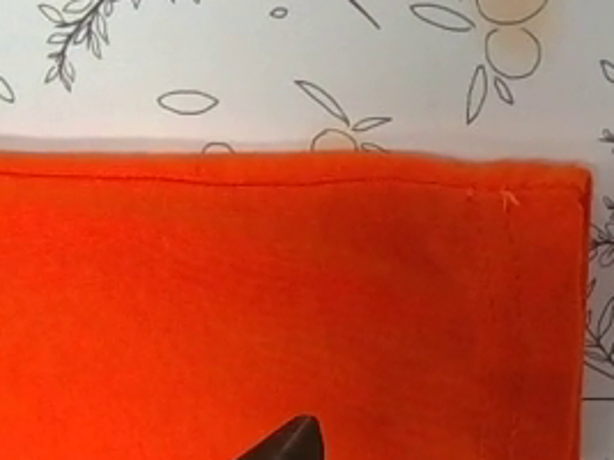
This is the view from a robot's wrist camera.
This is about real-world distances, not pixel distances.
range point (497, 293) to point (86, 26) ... 9.0 cm
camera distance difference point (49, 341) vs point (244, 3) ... 2.7 cm
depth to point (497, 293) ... 16.5 cm
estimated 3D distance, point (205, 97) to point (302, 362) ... 5.3 cm
